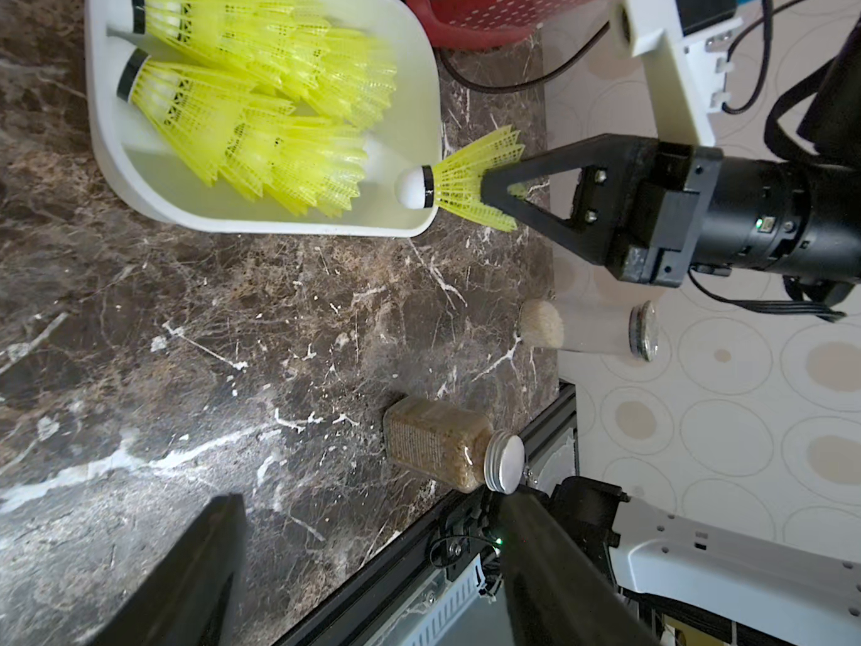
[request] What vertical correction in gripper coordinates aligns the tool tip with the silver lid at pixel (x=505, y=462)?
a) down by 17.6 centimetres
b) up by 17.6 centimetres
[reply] a
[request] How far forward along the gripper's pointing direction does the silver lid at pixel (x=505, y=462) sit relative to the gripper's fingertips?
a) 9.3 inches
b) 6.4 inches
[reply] b
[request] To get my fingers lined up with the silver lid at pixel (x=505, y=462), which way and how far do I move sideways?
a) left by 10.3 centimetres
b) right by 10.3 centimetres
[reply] b
